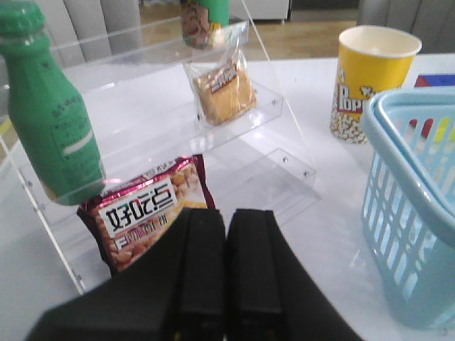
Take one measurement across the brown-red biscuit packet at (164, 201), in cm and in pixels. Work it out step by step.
Actual size ≈ 13.1 cm
Endpoints: (96, 240), (204, 180)
Apparent size = sqrt((204 - 96)^2 + (240 - 180)^2) = 124 px
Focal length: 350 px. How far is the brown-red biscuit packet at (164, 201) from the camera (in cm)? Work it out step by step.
Depth = focal length * actual size / apparent size = 350 * 13.1 / 124 = 37.0 cm
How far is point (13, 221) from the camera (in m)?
0.488
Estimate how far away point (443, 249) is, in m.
0.283
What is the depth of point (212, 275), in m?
0.081
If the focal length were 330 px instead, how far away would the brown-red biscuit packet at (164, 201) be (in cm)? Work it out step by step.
Depth = focal length * actual size / apparent size = 330 * 13.1 / 124 = 34.9 cm
